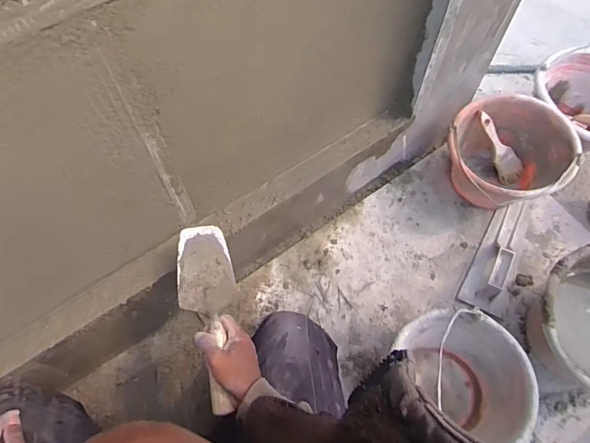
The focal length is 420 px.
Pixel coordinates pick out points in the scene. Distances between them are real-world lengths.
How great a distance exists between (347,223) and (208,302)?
0.404 meters

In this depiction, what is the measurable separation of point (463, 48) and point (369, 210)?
364 millimetres

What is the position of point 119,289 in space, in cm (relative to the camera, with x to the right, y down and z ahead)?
(-29.4, 11.4, 69.9)

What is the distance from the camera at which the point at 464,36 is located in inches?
29.49

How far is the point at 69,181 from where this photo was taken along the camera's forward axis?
0.511 meters

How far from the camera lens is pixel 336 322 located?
2.896 ft

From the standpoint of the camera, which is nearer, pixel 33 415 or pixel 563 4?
pixel 33 415

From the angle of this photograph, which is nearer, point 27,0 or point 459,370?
point 27,0

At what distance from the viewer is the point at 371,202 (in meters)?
0.966

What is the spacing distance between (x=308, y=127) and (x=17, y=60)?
0.497m

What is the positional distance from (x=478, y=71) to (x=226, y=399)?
0.775 meters

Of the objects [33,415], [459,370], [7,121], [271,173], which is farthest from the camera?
[459,370]

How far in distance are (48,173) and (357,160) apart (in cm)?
55.1

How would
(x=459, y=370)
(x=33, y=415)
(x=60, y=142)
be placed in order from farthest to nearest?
(x=459, y=370) > (x=33, y=415) > (x=60, y=142)

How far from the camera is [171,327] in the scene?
0.852 meters

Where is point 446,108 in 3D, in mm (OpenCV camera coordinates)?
(322, -241, 919)

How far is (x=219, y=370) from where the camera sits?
1.835 feet

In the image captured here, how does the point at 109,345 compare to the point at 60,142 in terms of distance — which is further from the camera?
the point at 109,345

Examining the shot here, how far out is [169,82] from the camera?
1.654 ft

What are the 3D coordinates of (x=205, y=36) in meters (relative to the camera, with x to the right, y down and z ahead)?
(-0.105, -0.216, 0.492)

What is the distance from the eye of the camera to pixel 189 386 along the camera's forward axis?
2.811 ft

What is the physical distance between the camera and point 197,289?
65.2 centimetres

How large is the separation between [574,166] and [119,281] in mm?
851
